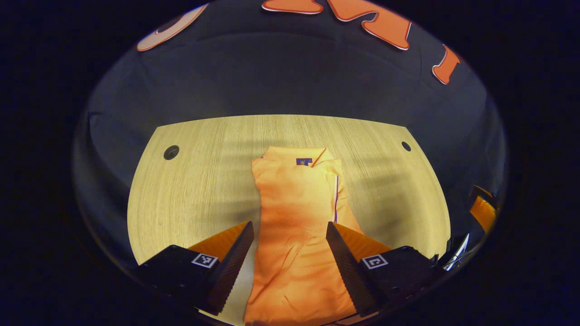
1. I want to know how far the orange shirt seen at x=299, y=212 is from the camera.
11.2 inches
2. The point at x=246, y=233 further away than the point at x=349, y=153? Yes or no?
no
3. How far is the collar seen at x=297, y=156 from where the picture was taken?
14.6 inches
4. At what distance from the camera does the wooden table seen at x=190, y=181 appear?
11.9 inches
